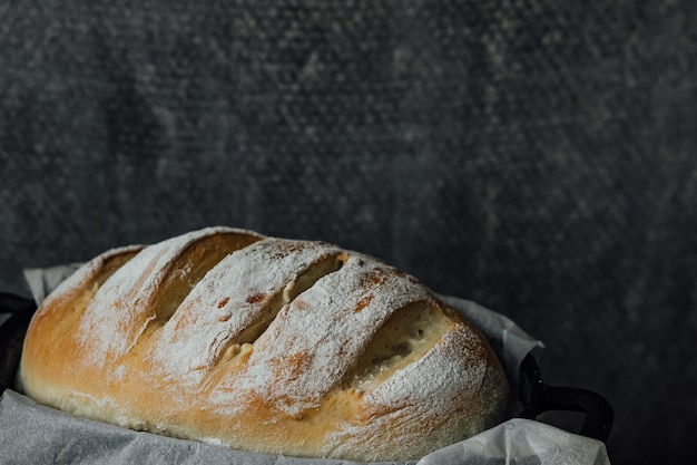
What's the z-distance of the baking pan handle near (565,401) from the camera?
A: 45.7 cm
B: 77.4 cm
B
